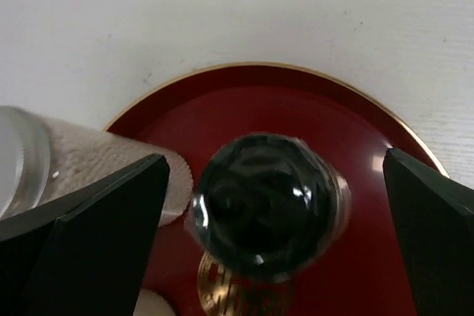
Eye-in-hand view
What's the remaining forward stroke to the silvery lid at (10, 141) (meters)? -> 0.007 metres.
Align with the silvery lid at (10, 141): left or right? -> Left.
